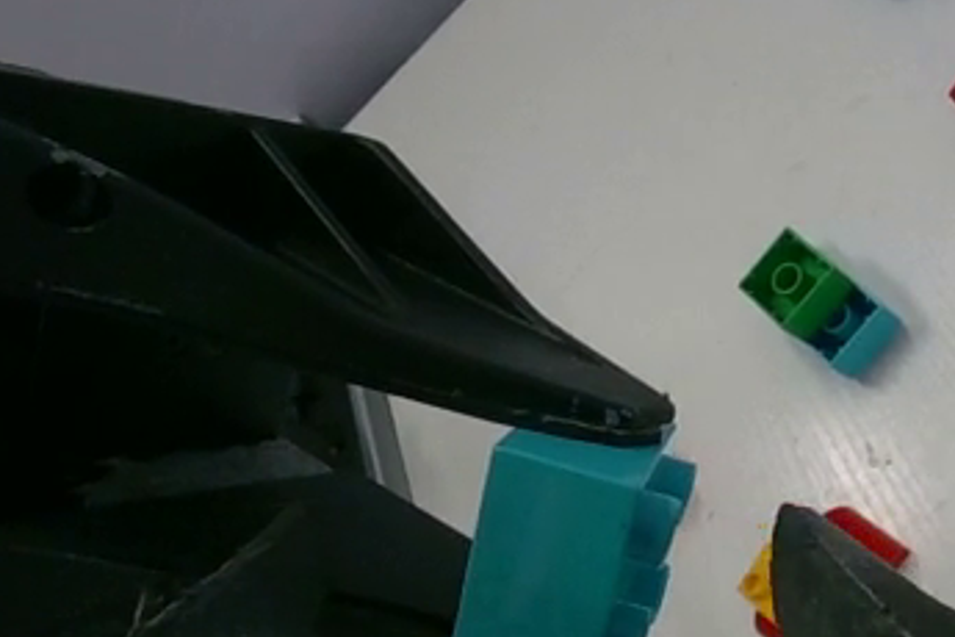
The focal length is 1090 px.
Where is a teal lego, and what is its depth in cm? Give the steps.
Position in the image: (566, 588)
Opposite edges: (477, 535), (664, 586)
Size in pixels = √((664 - 477)² + (586 - 535)²) = 194 px
Actual size ≈ 2.4 cm
Depth = focal length · actual size / size in pixels = 1090 · 2.4 / 194 = 13.5 cm
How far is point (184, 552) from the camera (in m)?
0.152
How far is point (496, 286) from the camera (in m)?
0.168
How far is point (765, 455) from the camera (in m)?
0.462
